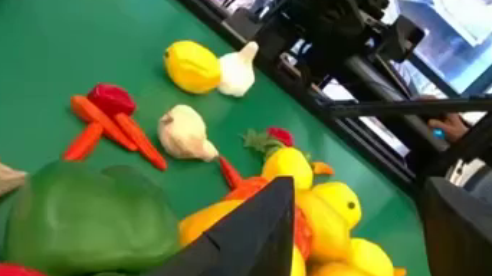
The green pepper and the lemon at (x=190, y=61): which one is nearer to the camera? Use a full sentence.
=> Between the green pepper and the lemon at (x=190, y=61), the one that comes first in depth is the green pepper.
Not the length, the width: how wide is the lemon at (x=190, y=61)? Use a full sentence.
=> The estimated width of the lemon at (x=190, y=61) is 64mm.
